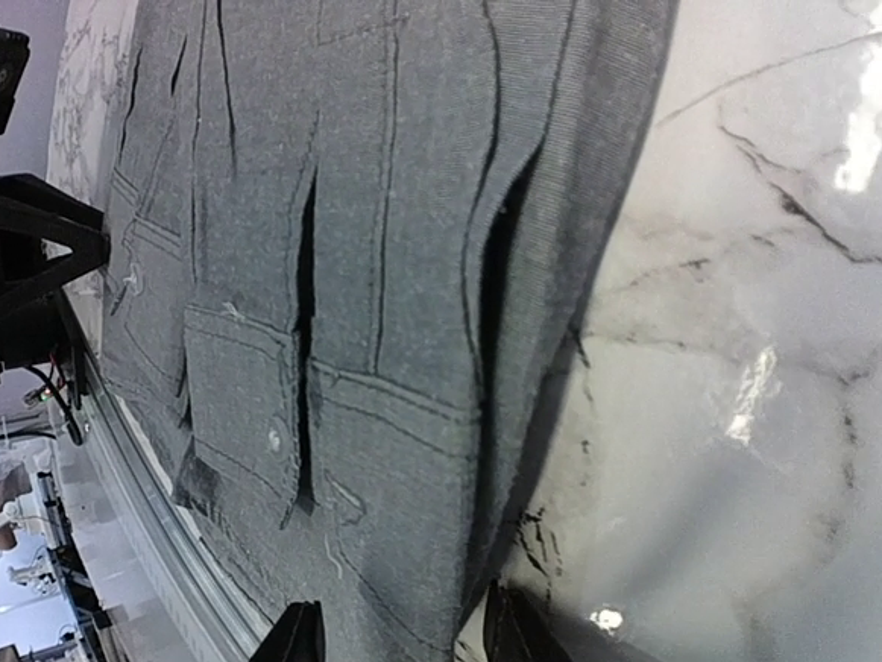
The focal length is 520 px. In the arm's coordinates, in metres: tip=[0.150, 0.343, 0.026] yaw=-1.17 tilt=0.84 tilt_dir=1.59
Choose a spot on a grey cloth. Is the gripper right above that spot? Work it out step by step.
Grey cloth: at (366, 193)
Where the gripper would land: (401, 625)
Offset right in the image ≈ -0.012 m
Offset up in the image ≈ 0.082 m
Image right, in the arm's axes = (cos(yaw), sin(yaw)) = (cos(-1.17), sin(-1.17)) = (0.390, -0.921)
Image up, in the arm's axes = (-sin(yaw), cos(yaw)) = (0.921, 0.390)
Move = offset right * image right + offset up * image up = -0.012 * (0.390, -0.921) + 0.082 * (0.921, 0.390) = (0.071, 0.043) m
Target = tip + move = (0.150, 0.343) + (0.071, 0.043) = (0.221, 0.386) m
Distance to move = sqrt(0.071^2 + 0.043^2) = 0.083 m
Lined up (within 0.02 m)? 0.083 >= 0.02, so no
